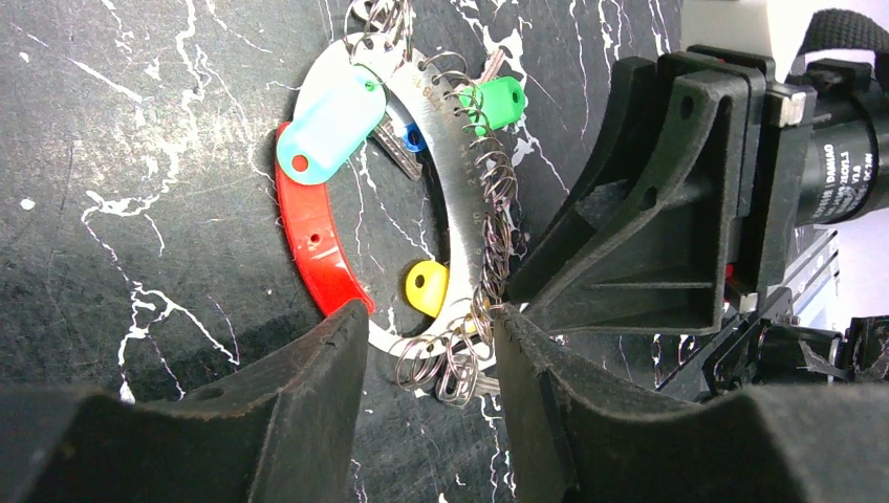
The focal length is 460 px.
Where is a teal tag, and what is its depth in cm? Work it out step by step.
Position in the image: (325, 133)
Endpoints: (310, 107), (356, 148)
Size in pixels = sqrt((356 - 310)**2 + (148 - 107)**2) = 62 px
True size ~ 2.1 cm
Depth = focal length * true size / size in pixels = 460 * 2.1 / 62 = 15.6 cm
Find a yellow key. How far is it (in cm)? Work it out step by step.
Position in the image: (427, 277)
Endpoints: (420, 310), (431, 260)
Size in pixels = sqrt((431 - 420)**2 + (310 - 260)**2) = 51 px
True size ~ 2.2 cm
Depth = focal length * true size / size in pixels = 460 * 2.2 / 51 = 19.8 cm
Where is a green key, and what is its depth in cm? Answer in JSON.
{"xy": [504, 104], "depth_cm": 22.0}
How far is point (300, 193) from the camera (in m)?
0.160
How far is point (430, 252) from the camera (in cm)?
20.3
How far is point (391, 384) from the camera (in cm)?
19.3
